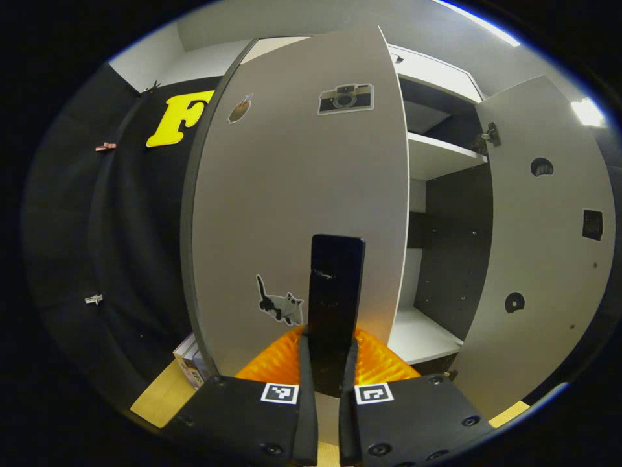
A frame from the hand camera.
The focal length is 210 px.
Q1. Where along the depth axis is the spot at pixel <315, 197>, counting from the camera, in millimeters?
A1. 147 millimeters

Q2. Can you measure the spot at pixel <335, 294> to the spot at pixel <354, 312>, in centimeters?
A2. 1.6 centimeters

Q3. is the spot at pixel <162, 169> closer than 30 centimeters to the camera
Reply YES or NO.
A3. NO

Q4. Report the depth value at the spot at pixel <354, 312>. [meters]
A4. 0.106 meters

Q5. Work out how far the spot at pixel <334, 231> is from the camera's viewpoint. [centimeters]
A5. 14.3 centimeters

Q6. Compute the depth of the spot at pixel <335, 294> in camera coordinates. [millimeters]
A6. 108 millimeters

